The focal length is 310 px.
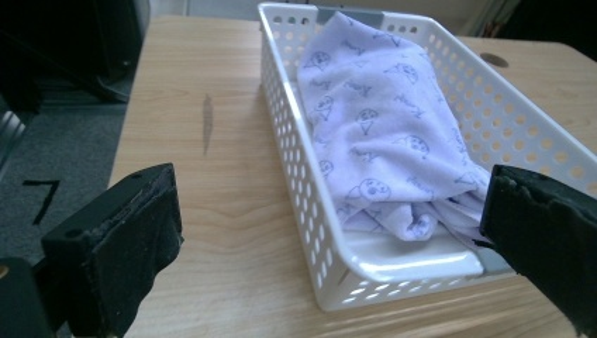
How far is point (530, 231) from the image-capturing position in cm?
7.3

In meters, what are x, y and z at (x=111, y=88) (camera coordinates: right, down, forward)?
(-0.763, -0.332, 1.241)

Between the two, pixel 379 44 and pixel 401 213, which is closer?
pixel 401 213

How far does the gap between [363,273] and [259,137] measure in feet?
0.637

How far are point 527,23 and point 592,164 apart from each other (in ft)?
4.877

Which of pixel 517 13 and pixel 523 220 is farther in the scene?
pixel 517 13

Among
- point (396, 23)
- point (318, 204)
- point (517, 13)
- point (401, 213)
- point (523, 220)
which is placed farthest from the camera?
point (517, 13)

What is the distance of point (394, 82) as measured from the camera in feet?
0.853

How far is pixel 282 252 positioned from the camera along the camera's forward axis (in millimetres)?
217

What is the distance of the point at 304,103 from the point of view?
32.3 cm

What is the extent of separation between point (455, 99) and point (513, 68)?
29.1cm

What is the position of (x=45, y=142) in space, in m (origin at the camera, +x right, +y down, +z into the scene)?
(-0.884, -0.092, 1.059)

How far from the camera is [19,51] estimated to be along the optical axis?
1.047 metres

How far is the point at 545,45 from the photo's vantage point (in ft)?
2.064

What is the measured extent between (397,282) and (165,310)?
13.6 cm

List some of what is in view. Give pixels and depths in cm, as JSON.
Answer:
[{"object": "cloth", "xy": [380, 133], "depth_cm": 24.6}]

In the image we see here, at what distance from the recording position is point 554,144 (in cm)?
23.6

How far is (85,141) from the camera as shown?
1097 mm
